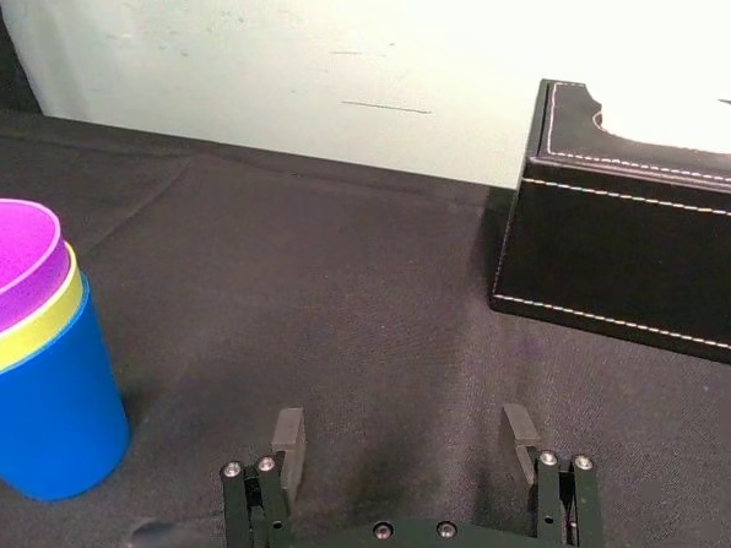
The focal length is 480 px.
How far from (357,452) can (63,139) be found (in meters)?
0.42

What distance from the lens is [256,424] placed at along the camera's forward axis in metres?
0.22

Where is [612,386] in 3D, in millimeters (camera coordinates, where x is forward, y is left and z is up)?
(237, -123, -56)

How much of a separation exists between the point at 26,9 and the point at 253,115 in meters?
0.39

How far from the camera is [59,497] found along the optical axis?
189 millimetres

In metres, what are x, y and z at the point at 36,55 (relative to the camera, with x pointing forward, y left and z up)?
(0.783, 0.534, 0.354)

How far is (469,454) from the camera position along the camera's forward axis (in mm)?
209

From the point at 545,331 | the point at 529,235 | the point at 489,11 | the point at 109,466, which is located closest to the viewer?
the point at 109,466

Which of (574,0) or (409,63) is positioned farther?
(409,63)

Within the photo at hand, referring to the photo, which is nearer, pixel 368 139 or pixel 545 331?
pixel 545 331

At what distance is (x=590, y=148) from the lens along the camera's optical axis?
22.7 cm

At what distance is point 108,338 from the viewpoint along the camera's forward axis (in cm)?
25.9

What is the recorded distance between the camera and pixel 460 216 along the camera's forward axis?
35.5cm

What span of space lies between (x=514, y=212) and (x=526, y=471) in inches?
5.12

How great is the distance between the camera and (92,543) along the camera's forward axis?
17.8cm

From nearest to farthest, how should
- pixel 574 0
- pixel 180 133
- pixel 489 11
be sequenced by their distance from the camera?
pixel 574 0 → pixel 489 11 → pixel 180 133

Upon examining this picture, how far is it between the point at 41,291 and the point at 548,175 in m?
0.20

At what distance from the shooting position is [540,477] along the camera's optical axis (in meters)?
0.15

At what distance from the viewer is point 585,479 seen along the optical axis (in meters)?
0.14

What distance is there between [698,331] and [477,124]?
43.6cm

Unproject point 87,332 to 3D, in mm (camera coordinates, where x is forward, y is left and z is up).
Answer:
(163, 93, -20)

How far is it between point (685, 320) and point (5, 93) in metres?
0.84

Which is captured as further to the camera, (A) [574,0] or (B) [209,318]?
(A) [574,0]
